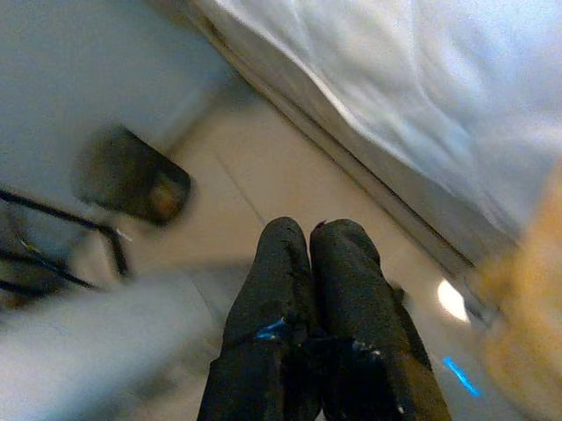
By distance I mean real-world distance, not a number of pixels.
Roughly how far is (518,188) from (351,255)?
149 mm

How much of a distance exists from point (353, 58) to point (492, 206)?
0.133 m

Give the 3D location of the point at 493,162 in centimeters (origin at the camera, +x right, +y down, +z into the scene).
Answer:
(11.2, -2.3, 18.6)

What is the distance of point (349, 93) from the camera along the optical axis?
0.268 meters

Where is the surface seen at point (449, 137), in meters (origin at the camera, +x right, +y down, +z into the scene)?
(0.097, -0.040, 0.205)

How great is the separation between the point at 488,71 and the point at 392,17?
7.2 cm

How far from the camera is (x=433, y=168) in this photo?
0.234m

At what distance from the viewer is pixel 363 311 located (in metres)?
0.063

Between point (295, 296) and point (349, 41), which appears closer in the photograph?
point (295, 296)

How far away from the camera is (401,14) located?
0.681ft

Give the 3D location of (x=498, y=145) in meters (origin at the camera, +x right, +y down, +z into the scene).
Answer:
(0.109, -0.031, 0.178)

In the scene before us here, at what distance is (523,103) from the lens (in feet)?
0.529

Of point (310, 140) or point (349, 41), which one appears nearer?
point (349, 41)

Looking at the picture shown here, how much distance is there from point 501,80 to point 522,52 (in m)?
0.013

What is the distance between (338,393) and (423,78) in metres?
0.191

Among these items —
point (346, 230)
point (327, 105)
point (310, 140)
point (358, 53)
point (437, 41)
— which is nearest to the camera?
point (346, 230)

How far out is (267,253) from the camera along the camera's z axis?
0.249ft

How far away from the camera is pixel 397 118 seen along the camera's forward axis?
23.6 centimetres

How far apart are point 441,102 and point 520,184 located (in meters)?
0.060

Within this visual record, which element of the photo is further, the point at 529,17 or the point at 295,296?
the point at 529,17

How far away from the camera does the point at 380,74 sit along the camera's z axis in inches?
9.07

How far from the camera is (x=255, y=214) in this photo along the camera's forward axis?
97.5cm

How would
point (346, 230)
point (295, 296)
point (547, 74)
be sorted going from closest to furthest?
point (295, 296) → point (346, 230) → point (547, 74)
